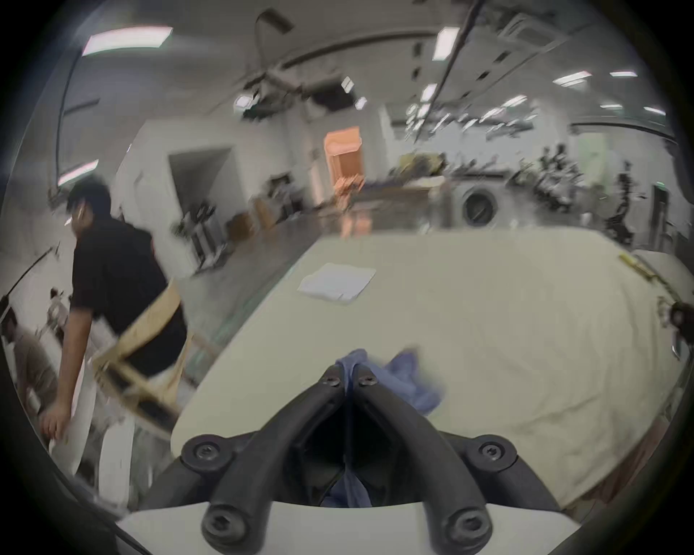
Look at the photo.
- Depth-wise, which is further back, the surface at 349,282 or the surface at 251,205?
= surface at 251,205
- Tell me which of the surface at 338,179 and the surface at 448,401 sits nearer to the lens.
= surface at 448,401
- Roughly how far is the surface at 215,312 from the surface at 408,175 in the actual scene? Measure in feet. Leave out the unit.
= 20.2
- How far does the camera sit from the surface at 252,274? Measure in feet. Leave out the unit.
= 8.3
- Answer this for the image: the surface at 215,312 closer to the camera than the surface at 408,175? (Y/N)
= Y
